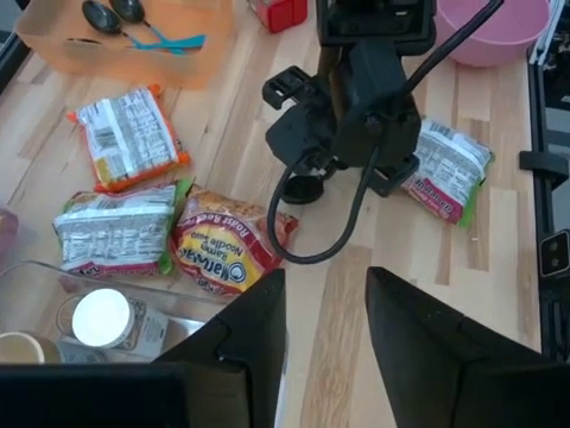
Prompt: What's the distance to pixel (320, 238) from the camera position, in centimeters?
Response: The camera is 44.6 cm from pixel (320, 238).

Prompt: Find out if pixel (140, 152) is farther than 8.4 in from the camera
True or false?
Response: true

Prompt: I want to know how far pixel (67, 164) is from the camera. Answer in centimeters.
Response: Roughly 49.6 cm.

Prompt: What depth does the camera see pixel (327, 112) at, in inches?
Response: Its depth is about 14.0 in.

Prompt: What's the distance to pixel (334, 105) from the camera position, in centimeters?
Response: Approximately 29.4 cm.

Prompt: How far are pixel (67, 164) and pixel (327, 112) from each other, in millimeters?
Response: Approximately 348 mm.

